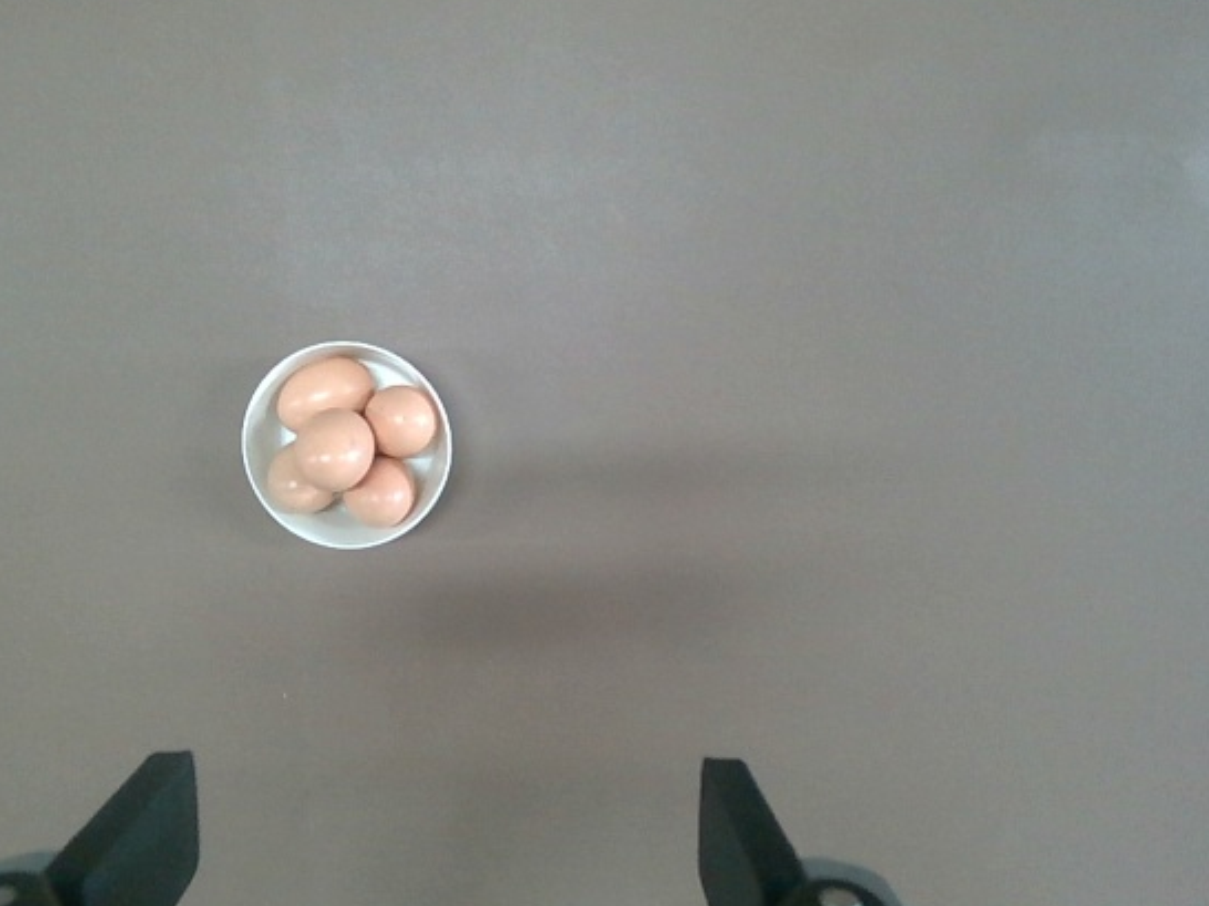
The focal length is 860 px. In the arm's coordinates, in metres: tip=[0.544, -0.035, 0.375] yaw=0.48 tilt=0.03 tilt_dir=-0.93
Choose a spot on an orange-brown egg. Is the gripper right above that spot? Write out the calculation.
Orange-brown egg: pixel (384, 497)
Where the gripper would land: (489, 477)
Error right in the picture ≈ -0.059 m
Error up in the picture ≈ -0.003 m
Picture right, in the arm's axes = (cos(yaw), sin(yaw)) = (cos(0.48), sin(0.48)) = (0.887, 0.462)
Picture up, in the arm's axes = (-sin(yaw), cos(yaw)) = (-0.462, 0.887)
Move = error right × picture right + error up × picture up = -0.059 × (0.887, 0.462) + (-0.003) × (-0.462, 0.887) = (-0.051, -0.030) m
Target = tip + move = (0.544, -0.035) + (-0.051, -0.030) = (0.493, -0.065) m
Distance to move = √((-0.051)² + (-0.030)²) = 0.059 m
Lined up (within 0.02 m)? 0.059 ≥ 0.02, so no
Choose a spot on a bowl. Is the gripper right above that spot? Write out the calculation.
Bowl: pixel (328, 528)
Where the gripper would land: (489, 477)
Error right in the picture ≈ -0.093 m
Error up in the picture ≈ -0.023 m
Picture right, in the arm's axes = (cos(yaw), sin(yaw)) = (cos(0.48), sin(0.48)) = (0.887, 0.462)
Picture up, in the arm's axes = (-sin(yaw), cos(yaw)) = (-0.462, 0.887)
Move = error right × picture right + error up × picture up = -0.093 × (0.887, 0.462) + (-0.023) × (-0.462, 0.887) = (-0.072, -0.063) m
Target = tip + move = (0.544, -0.035) + (-0.072, -0.063) = (0.472, -0.098) m
Distance to move = √((-0.072)² + (-0.063)²) = 0.096 m
Lined up (within 0.02 m)? 0.096 ≥ 0.02, so no
